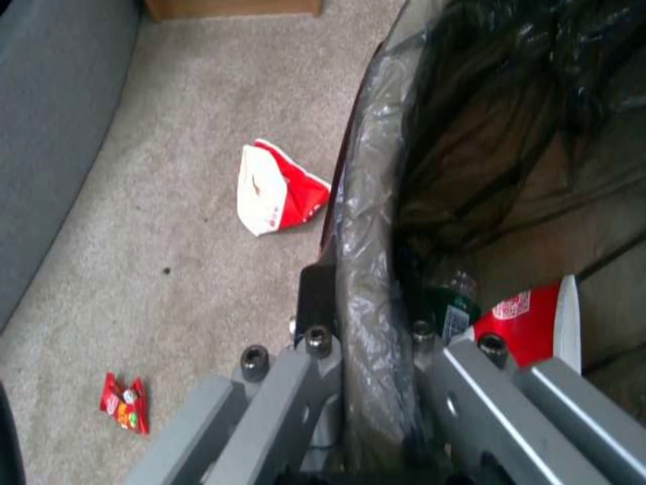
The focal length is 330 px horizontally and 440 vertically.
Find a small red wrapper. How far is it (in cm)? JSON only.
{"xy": [124, 401], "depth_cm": 43.9}
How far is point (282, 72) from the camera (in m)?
0.665
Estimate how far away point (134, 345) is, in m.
0.482
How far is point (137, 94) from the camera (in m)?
0.693
